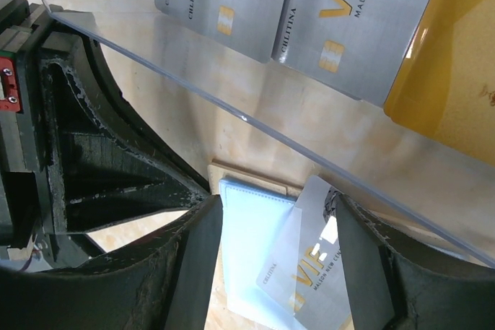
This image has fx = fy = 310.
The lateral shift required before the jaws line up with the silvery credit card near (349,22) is 2.7 cm right.
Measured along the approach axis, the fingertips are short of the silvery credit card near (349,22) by 3.3 cm.
